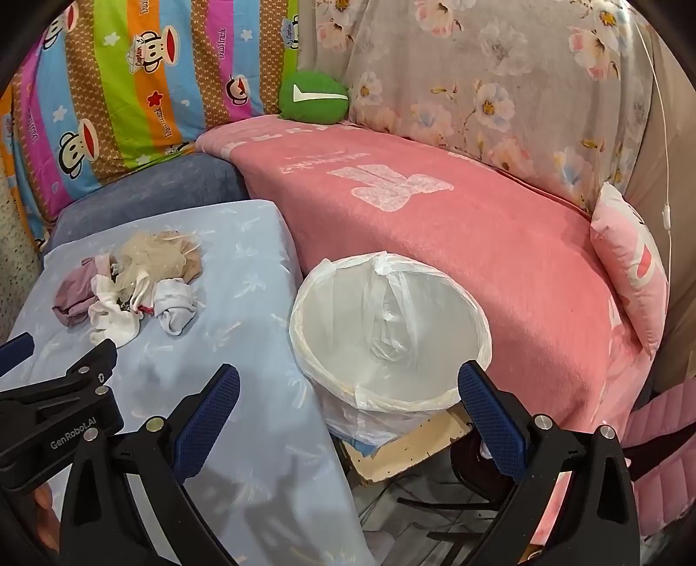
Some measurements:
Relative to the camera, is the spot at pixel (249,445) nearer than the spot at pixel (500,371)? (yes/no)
yes
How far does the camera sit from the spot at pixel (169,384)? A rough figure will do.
approximately 23 cm
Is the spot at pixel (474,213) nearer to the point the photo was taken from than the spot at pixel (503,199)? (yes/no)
yes
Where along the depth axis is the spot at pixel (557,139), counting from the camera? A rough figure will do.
approximately 56 cm
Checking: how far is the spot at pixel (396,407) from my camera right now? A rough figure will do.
approximately 23 cm
